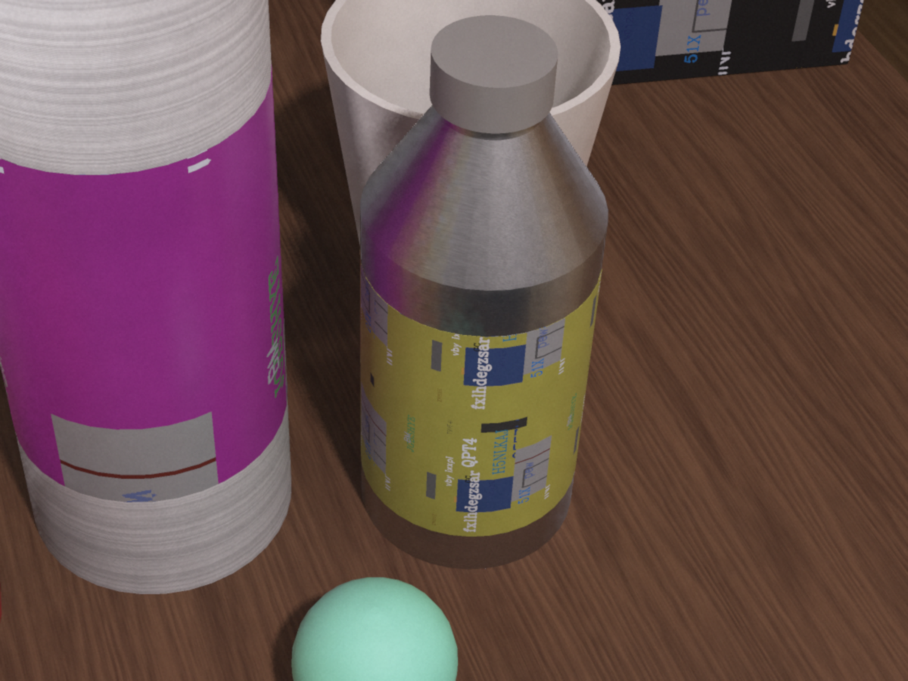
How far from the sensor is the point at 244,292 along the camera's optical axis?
15.88 inches

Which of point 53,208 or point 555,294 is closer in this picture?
point 53,208

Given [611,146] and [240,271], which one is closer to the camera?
[240,271]

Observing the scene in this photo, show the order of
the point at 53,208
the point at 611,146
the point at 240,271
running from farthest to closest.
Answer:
1. the point at 611,146
2. the point at 240,271
3. the point at 53,208

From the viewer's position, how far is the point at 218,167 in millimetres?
371

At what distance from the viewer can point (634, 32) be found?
2.067 feet

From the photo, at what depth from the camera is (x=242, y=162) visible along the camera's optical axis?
37.8cm

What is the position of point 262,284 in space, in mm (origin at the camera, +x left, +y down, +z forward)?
(48, -14, 411)

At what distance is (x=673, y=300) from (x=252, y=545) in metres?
0.176

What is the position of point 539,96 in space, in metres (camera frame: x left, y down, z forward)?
(-0.020, -0.057, 0.382)

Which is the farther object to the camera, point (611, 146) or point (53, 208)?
point (611, 146)

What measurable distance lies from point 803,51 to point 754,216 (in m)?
0.099

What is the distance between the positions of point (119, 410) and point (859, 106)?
35.4cm

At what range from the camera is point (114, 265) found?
37.6 centimetres

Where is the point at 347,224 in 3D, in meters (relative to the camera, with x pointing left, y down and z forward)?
(0.038, -0.041, 0.580)

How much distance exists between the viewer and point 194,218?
0.375 meters

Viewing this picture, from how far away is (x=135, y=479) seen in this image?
42.7 centimetres

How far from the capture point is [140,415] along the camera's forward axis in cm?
41.1

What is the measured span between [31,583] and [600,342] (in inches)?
7.77

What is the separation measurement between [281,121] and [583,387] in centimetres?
22.2

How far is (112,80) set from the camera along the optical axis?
0.341 metres

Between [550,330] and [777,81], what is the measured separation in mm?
281

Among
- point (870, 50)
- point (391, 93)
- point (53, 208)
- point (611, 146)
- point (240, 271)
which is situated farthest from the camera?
point (870, 50)
